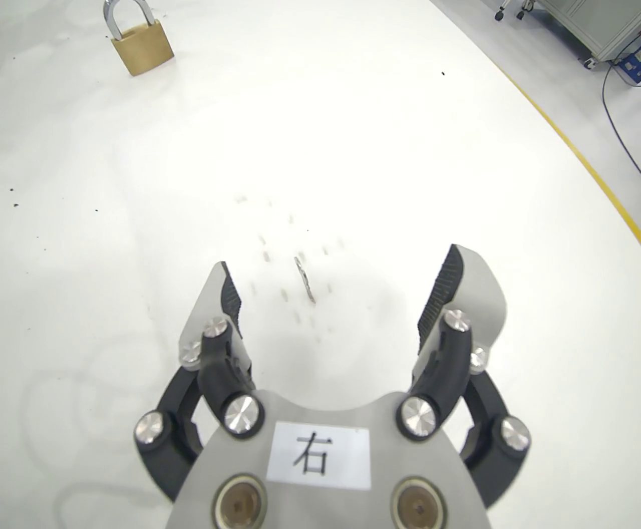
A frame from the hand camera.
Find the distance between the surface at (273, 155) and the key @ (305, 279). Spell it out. four inches
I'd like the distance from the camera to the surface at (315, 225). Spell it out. seven inches
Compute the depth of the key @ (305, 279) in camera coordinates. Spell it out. seven inches
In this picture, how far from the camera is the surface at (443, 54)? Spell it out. eleven inches
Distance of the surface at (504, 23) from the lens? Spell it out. sixty-nine inches
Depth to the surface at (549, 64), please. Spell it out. sixty-five inches
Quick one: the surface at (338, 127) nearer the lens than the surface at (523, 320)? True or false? false
